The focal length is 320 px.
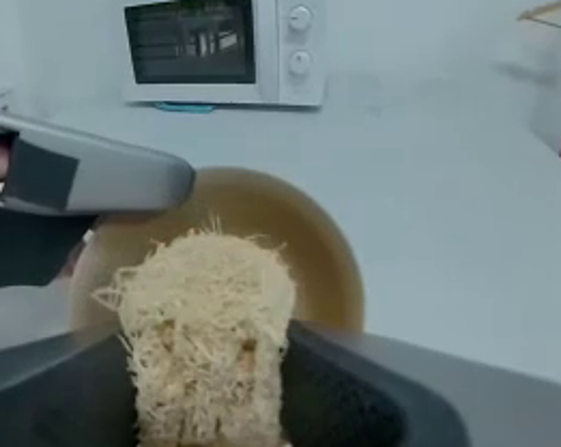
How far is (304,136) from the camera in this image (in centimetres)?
50.4

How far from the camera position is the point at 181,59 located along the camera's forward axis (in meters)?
0.548

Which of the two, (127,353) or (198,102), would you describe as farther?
(198,102)

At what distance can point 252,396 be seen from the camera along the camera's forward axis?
95 mm

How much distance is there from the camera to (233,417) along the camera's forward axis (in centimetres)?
9.4

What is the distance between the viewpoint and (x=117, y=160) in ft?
0.367

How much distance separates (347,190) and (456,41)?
0.852m

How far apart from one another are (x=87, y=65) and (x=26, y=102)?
17.50 inches

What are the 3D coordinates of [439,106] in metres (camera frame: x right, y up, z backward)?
(0.337, 0.228, -0.632)

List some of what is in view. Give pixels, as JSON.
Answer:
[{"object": "round bowl", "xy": [314, 250]}]

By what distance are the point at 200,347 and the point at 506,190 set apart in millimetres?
439

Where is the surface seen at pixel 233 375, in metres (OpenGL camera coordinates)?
(-0.012, -0.045, -0.093)

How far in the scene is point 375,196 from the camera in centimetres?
37.9

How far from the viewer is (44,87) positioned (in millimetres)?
1096

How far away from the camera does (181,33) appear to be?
51.5cm

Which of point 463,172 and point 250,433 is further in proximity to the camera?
point 463,172

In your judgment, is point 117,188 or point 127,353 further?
point 117,188

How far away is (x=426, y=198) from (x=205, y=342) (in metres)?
0.349
